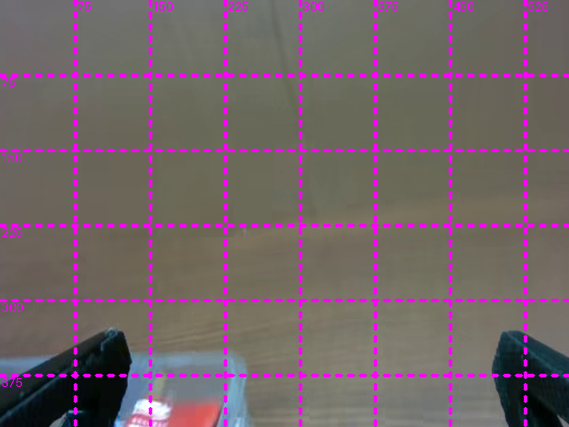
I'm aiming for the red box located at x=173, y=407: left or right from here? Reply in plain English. Should be left.
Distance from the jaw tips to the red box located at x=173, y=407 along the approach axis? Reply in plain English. It's 12.1 centimeters.
